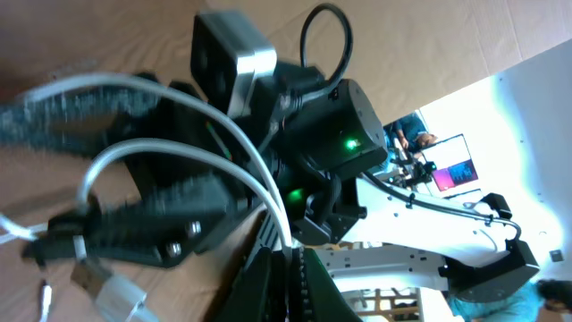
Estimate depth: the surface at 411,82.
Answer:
around 0.820 m
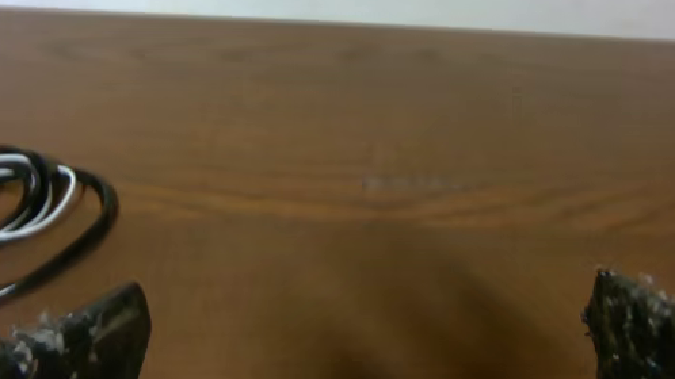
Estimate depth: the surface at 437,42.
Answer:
around 0.535 m
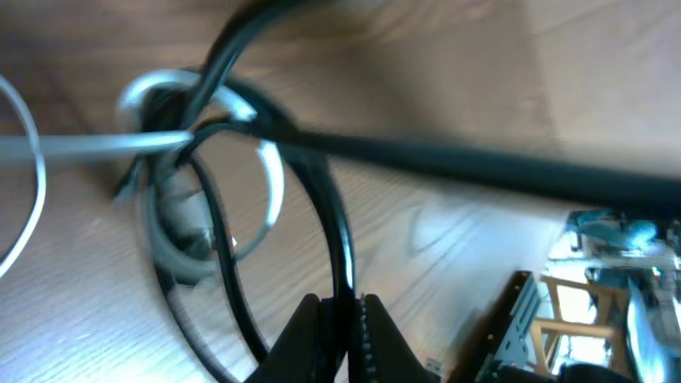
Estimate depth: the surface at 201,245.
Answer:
around 0.220 m
